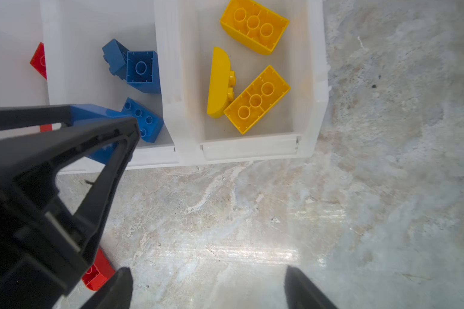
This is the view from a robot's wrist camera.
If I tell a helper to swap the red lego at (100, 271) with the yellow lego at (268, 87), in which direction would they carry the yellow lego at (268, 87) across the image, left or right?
Left

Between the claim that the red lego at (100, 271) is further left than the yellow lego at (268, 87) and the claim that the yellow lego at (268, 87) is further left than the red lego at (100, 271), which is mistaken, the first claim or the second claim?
The second claim

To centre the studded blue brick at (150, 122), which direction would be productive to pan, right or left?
Left

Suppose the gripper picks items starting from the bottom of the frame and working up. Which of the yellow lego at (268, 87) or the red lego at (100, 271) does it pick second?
The yellow lego

